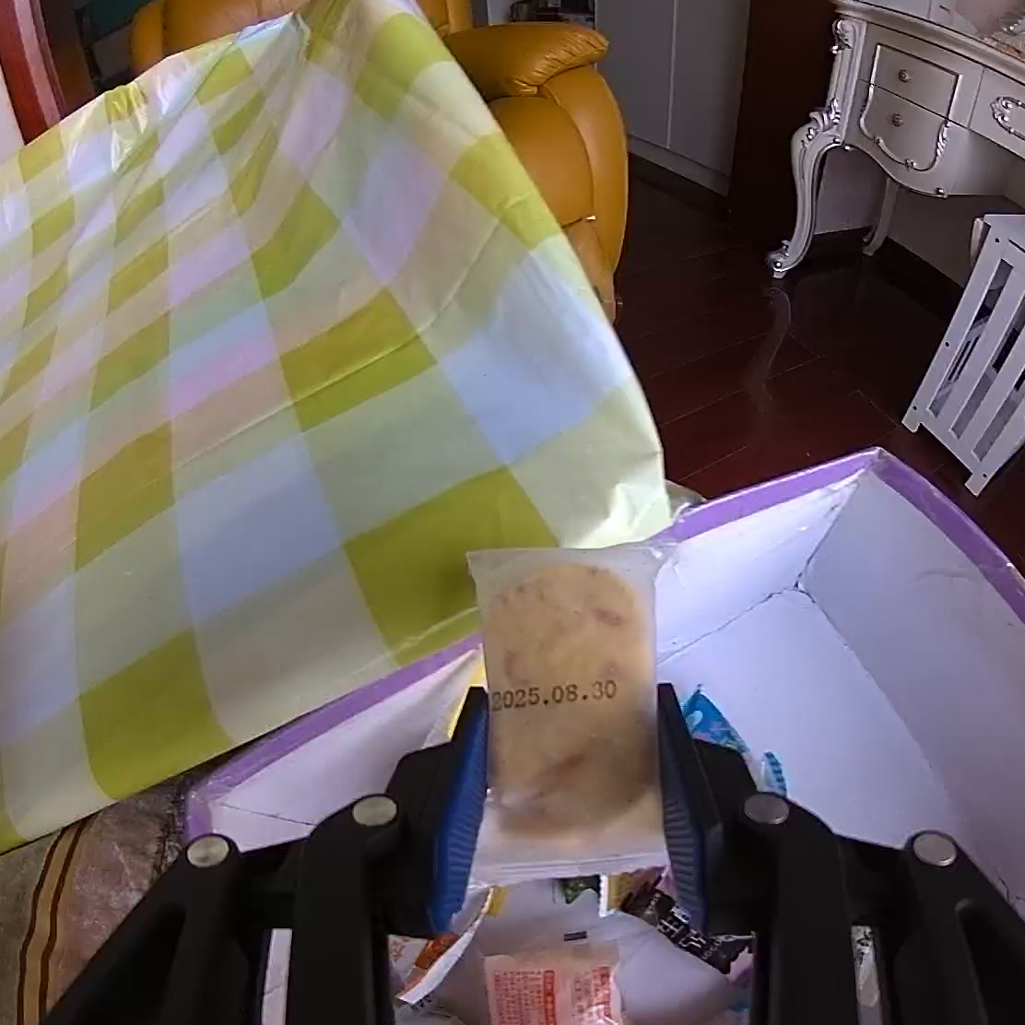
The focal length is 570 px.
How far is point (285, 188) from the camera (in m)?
0.238
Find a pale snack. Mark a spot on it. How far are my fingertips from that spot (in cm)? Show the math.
Where the fingertips would meet: pixel (577, 721), depth ≈ 12.9 cm
Pale snack: pixel (567, 633), depth ≈ 11.6 cm
Ahead = object depth - fingertip depth = 11.6 - 12.9 = -1.3 cm
Right of the fingertips ≈ -0.2 cm
Down from the fingertips ≈ -2.2 cm
Distance = sqrt(ahead^2 + right^2 + down^2) = sqrt((-1.3)^2 + (-0.2)^2 + (-2.2)^2) = 2.6 cm
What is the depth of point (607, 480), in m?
0.167
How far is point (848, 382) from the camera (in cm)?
107.2
